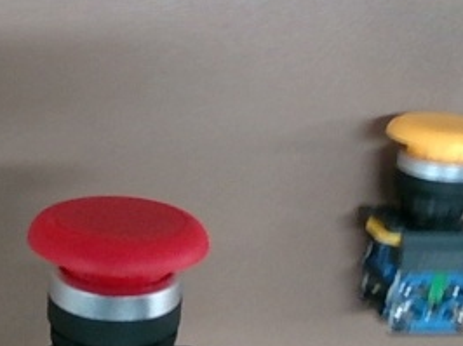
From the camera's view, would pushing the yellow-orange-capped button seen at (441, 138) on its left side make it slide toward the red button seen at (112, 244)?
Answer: No.
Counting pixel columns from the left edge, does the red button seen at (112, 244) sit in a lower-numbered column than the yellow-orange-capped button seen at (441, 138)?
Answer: Yes.
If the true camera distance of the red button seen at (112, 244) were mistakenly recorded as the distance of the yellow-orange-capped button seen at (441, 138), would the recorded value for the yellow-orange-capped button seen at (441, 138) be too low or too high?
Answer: Too low.
